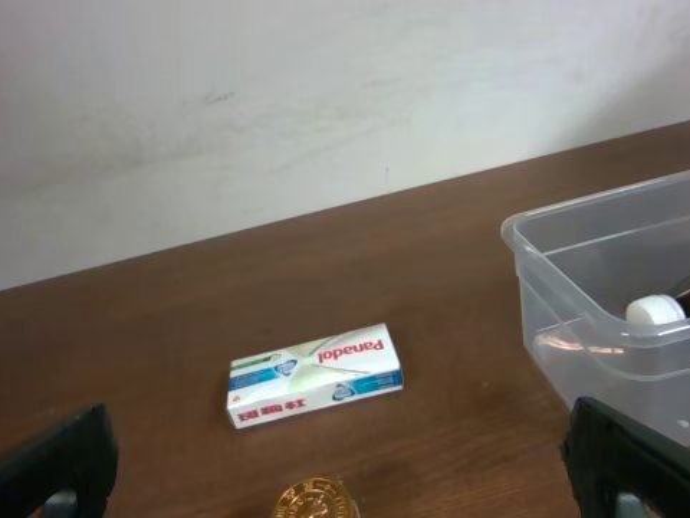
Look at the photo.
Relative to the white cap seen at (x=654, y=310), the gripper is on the left.
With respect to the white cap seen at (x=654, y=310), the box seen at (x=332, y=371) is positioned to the left in the frame.
